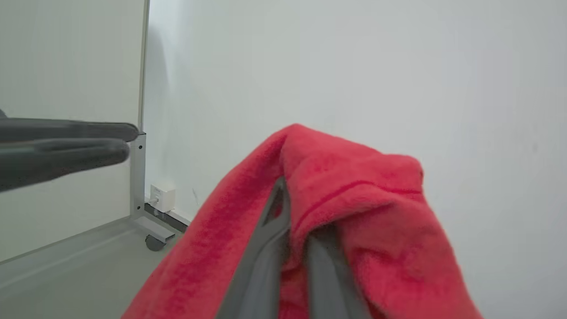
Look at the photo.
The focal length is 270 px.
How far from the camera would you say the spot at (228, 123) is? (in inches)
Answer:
35 inches
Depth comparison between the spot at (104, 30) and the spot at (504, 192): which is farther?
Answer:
the spot at (104, 30)
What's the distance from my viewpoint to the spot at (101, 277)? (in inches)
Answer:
32 inches
